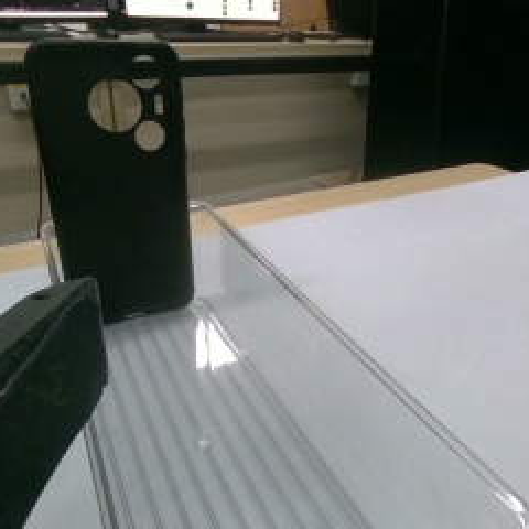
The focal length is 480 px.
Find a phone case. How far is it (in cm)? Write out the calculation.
Position in the image: (113, 166)
Opposite edges: (99, 40), (135, 316)
Apparent size = sqrt((135 - 99)^2 + (316 - 40)^2) = 278 px
True size: about 16.6 cm
Distance from the camera = focal length * true size / apparent size = 480 * 16.6 / 278 = 28.7 cm
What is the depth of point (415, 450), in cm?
16.0
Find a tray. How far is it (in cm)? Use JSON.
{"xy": [256, 419], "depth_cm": 24.7}
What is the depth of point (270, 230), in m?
0.452
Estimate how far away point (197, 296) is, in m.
0.337
